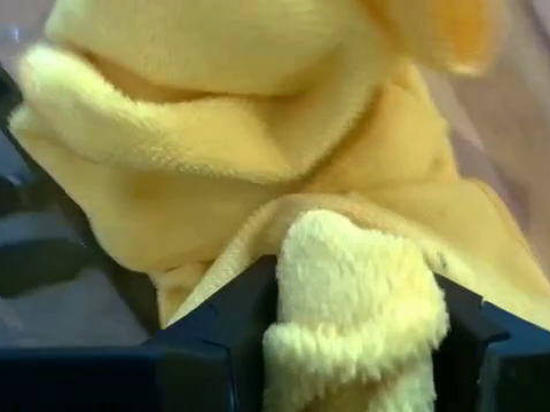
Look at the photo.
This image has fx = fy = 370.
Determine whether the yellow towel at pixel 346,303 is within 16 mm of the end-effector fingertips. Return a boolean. False
